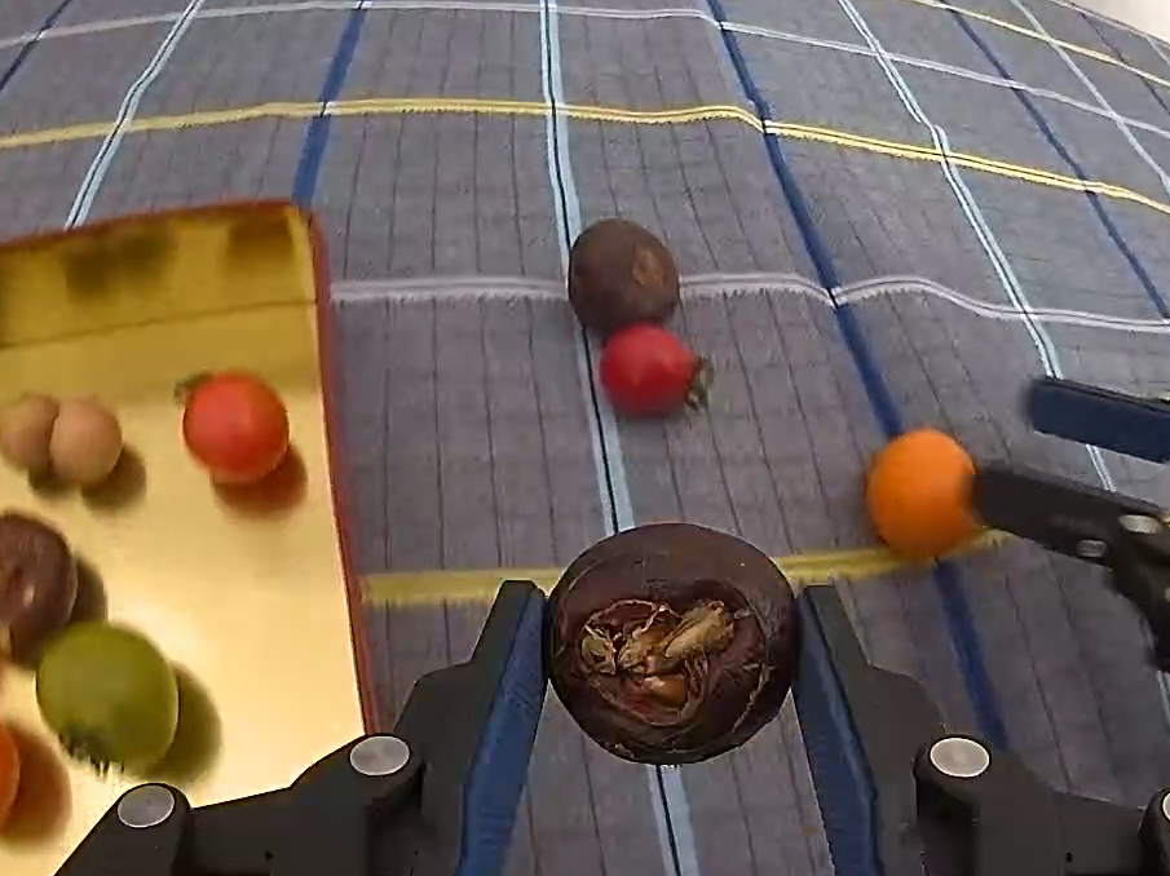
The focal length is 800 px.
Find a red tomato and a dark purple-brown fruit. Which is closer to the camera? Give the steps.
Red tomato: at (653, 371), depth ≈ 24.0 cm
Dark purple-brown fruit: at (672, 642), depth ≈ 10.6 cm
Depths: 10.6 < 24.0
Closer: dark purple-brown fruit
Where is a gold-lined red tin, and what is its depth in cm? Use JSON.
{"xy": [172, 242], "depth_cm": 20.6}
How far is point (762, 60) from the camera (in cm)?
41.0
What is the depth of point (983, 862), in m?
0.060
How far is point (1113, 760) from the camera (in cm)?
21.1
